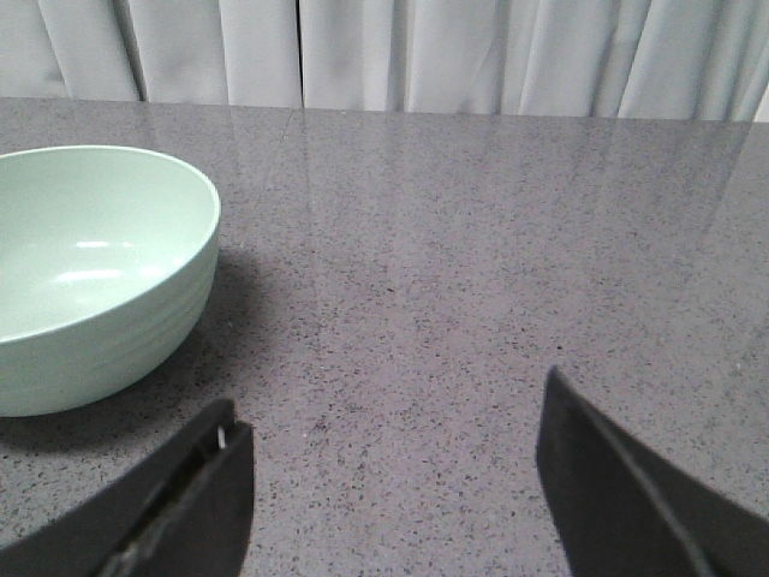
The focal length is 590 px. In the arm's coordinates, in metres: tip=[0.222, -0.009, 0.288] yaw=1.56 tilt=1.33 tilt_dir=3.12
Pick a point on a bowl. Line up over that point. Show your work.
Bowl: pixel (111, 227)
Spot straight below the gripper: below the image
Gap right in the image ≈ -0.194 m
Gap up in the image ≈ 0.290 m
Image right, in the arm's axes = (cos(yaw), sin(yaw)) = (cos(1.56), sin(1.56)) = (0.011, 1.000)
Image up, in the arm's axes = (-sin(yaw), cos(yaw)) = (-1.000, 0.011)
Move = gap right × image right + gap up × image up = -0.194 × (0.011, 1.000) + 0.290 × (-1.000, 0.011) = (-0.292, -0.191) m
Goal = tip + move = (0.222, -0.009) + (-0.292, -0.191) = (-0.070, -0.200) m
Distance to move = √((-0.292)² + (-0.191)²) = 0.349 m
Already lined up (within 0.02 m)? 0.349 ≥ 0.02, so no
